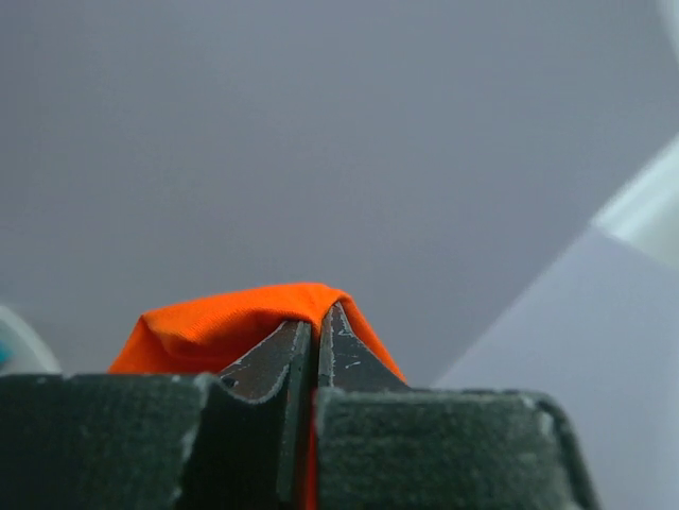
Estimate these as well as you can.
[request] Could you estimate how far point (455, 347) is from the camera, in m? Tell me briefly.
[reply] The z-distance from the camera to point (455, 347) is 1.079 meters.
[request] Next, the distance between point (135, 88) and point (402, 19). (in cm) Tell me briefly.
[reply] The 3D distance between point (135, 88) and point (402, 19) comes to 41.4 centimeters.
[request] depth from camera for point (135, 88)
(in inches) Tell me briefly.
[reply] The distance from the camera to point (135, 88) is 23.2 inches.
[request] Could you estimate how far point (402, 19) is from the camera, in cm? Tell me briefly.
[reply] The range from the camera to point (402, 19) is 63.9 centimeters.
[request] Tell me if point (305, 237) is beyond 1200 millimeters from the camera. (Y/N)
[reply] N
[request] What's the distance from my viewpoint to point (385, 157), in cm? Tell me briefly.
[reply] The camera is separated from point (385, 157) by 75.4 centimeters.
